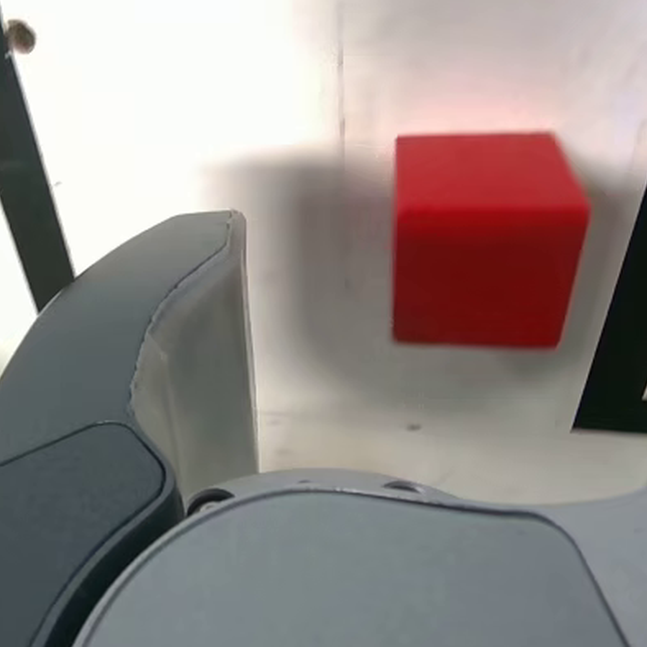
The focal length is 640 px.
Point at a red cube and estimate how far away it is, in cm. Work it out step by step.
Pixel: (493, 209)
Edge pixels: (394, 237), (581, 241)
Size in the image = √((581 − 394)² + (241 − 237)²) = 187 px
Physical size ≈ 3.9 cm
Depth = focal length × physical size ÷ size in the image = 640 × 3.9 ÷ 187 = 13.3 cm
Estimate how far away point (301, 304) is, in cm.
21.1
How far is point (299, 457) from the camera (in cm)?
25.5
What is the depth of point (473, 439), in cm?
23.1
